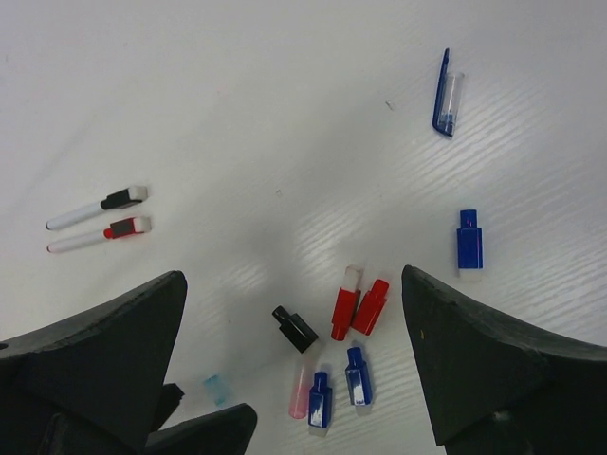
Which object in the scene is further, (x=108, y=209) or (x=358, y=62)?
(x=108, y=209)

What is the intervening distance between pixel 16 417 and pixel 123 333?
36 millimetres

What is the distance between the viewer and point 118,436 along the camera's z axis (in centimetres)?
9.6

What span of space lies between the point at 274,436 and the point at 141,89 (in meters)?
0.282

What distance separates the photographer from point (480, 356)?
82 millimetres

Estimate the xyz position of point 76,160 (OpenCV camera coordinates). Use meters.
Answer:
(-0.198, -0.060, 0.321)

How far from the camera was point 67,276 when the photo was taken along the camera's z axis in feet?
1.077

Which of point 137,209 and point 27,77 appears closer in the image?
point 137,209

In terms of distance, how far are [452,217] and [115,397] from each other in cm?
19.2

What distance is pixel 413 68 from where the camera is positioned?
8.88 inches

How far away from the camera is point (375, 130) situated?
235mm

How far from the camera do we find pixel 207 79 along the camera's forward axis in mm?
275

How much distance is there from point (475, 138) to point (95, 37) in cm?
30.9

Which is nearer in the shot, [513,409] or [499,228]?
[513,409]

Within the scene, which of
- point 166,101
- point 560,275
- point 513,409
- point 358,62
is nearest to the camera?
point 513,409

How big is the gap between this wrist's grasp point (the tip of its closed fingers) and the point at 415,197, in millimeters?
114

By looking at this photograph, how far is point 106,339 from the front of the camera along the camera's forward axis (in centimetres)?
9.1

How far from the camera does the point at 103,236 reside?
303mm

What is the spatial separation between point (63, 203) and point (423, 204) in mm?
303

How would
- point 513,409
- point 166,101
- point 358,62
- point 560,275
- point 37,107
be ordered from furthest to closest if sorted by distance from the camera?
point 37,107, point 166,101, point 358,62, point 560,275, point 513,409

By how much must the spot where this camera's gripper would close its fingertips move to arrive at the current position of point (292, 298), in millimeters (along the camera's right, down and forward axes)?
(-3, 27, 108)

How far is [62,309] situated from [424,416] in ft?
1.024

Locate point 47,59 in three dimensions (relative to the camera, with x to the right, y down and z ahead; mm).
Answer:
(-229, -152, 329)

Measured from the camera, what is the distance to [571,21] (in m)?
0.198

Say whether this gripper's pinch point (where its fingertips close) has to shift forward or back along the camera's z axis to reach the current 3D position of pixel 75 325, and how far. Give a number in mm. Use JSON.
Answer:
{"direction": "back", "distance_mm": 59}

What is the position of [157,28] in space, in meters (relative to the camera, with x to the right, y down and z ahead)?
(-0.115, -0.157, 0.288)

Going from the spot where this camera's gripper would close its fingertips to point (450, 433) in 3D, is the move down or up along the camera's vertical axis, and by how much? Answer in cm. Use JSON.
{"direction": "down", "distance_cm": 3.6}
